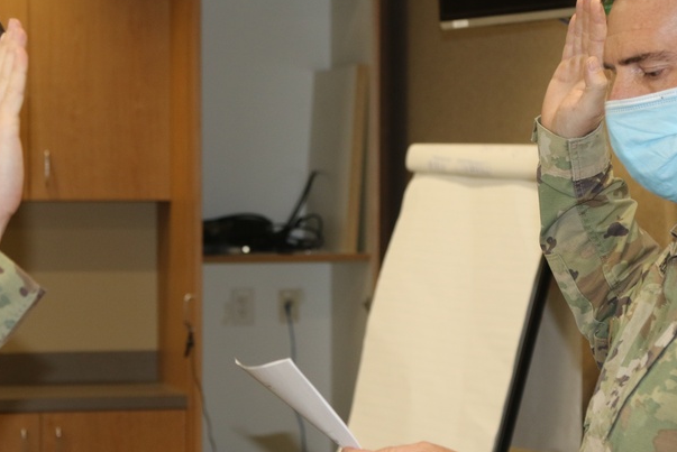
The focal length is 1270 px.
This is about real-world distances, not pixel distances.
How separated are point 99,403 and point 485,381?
174 centimetres

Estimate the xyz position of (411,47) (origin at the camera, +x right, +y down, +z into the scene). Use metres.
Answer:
(0.24, -0.59, 4.21)

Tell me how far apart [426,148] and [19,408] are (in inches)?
68.7

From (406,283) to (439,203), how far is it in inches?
8.4

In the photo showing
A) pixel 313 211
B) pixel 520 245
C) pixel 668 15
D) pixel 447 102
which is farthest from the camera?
pixel 313 211

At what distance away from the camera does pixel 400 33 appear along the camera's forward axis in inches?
170

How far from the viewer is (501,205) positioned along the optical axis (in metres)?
2.89

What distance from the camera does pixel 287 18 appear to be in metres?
4.66

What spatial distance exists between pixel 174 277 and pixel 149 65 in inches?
29.0

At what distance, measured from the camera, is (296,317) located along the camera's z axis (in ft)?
15.2

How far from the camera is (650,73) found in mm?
1692

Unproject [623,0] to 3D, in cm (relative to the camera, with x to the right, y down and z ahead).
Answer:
(38, -30, 172)

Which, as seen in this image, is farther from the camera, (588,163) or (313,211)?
(313,211)

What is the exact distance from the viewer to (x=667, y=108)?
166 cm

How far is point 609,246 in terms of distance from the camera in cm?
192

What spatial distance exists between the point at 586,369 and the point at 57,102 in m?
2.17

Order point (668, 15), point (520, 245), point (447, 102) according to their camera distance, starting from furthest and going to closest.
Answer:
point (447, 102), point (520, 245), point (668, 15)

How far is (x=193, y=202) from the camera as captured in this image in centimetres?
406

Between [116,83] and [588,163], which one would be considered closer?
[588,163]

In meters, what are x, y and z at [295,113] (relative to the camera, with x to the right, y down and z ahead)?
(-0.16, -0.41, 4.69)

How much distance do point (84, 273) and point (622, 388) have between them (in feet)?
10.8

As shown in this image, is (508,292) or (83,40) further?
(83,40)

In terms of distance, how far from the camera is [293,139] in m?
4.68
